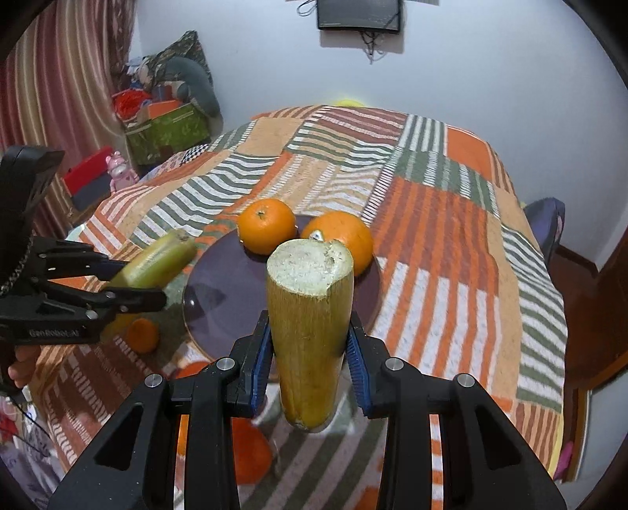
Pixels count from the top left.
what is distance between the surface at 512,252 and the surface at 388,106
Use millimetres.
I get 1071 millimetres.

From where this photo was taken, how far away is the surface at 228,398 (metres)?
Approximately 0.064 metres.

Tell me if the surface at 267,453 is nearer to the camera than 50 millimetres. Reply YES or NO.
NO

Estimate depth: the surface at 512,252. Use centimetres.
Looks like 26.6 centimetres.

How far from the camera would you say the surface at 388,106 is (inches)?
39.5 inches or so.

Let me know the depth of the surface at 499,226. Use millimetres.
Depth: 298 millimetres.

